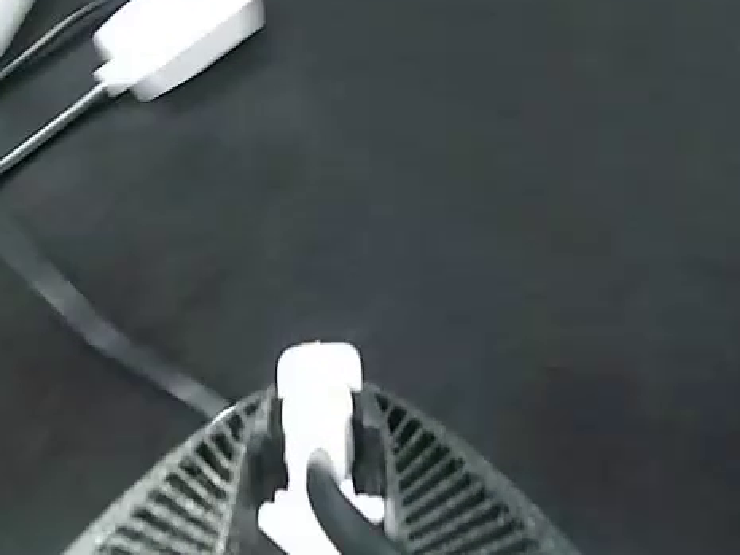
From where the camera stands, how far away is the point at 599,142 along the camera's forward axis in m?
0.27

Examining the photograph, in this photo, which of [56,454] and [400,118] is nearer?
[56,454]

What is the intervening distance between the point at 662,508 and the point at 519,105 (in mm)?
148

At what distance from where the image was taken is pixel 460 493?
0.327 ft

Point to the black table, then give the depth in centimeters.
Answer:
(626, 164), 26.6 centimeters

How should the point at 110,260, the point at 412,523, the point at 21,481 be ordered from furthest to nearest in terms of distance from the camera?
the point at 110,260 → the point at 21,481 → the point at 412,523

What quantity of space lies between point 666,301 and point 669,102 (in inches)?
3.13

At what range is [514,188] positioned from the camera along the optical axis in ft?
0.86

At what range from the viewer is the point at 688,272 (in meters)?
0.25

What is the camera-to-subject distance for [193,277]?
0.24m

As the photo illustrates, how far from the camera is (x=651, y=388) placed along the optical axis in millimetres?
237

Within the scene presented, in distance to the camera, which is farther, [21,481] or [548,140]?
[548,140]

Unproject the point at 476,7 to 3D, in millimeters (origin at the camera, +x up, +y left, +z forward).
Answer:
(106, -42, 288)

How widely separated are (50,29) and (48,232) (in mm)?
85

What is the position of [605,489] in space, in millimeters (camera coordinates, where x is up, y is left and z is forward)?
(-66, -73, 226)

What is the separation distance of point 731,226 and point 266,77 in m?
0.18

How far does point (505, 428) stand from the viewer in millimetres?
231

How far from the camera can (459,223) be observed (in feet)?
0.84
